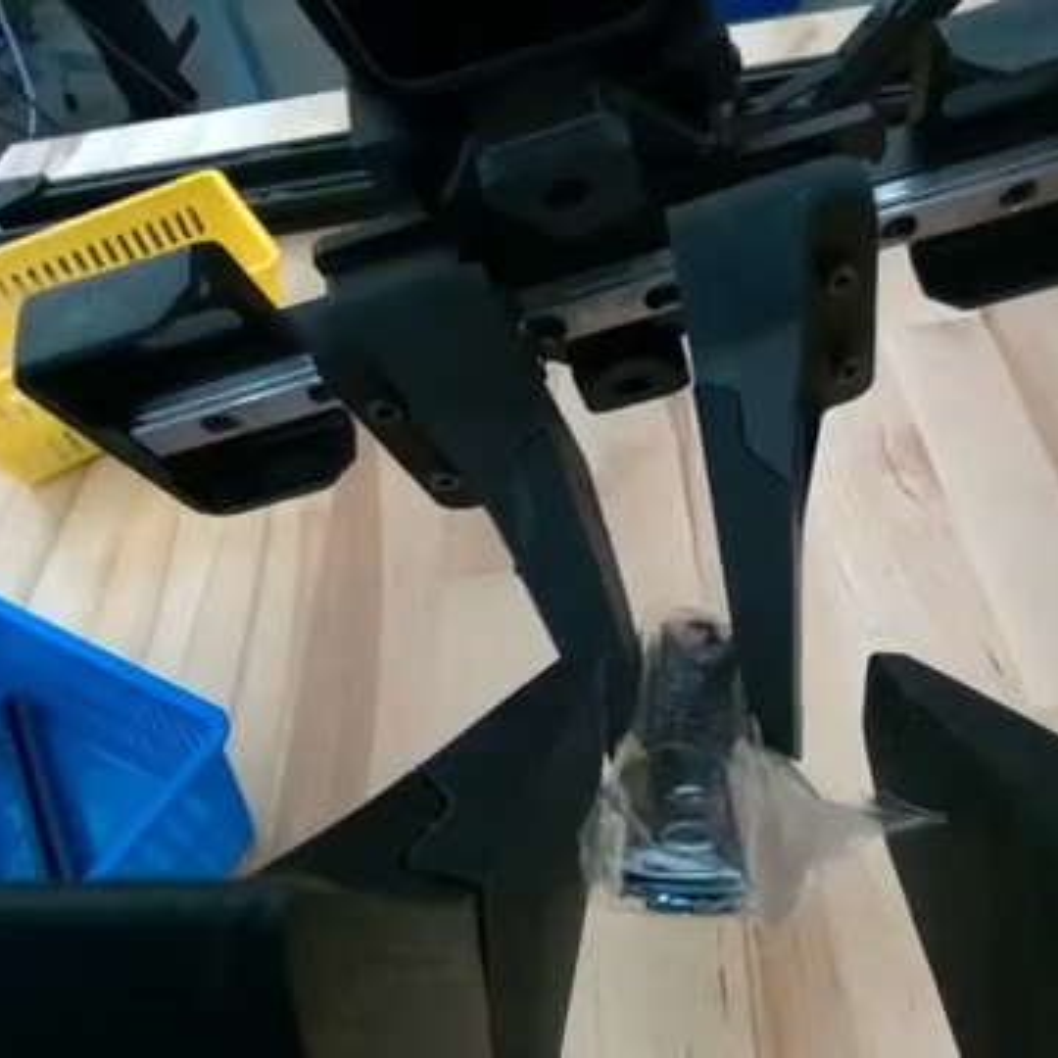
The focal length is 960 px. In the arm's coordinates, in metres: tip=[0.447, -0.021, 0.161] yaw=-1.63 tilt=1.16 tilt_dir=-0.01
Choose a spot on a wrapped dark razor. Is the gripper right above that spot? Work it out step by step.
Wrapped dark razor: pixel (683, 771)
Going straight down, the gripper lands at: (745, 734)
Offset right in the image ~ -0.008 m
Offset up in the image ~ -0.006 m
Image right, in the arm's axes = (cos(yaw), sin(yaw)) = (cos(-1.63), sin(-1.63)) = (-0.059, -0.998)
Image up, in the arm's axes = (-sin(yaw), cos(yaw)) = (0.998, -0.059)
Move = offset right * image right + offset up * image up = -0.008 * (-0.059, -0.998) + (-0.006) * (0.998, -0.059) = (-0.006, 0.008) m
Goal = tip + move = (0.447, -0.021) + (-0.006, 0.008) = (0.441, -0.013) m
Distance to move = sqrt((-0.006)**2 + 0.008**2) = 0.010 m
Lined up (within 0.02 m)? 0.010 < 0.02, so yes
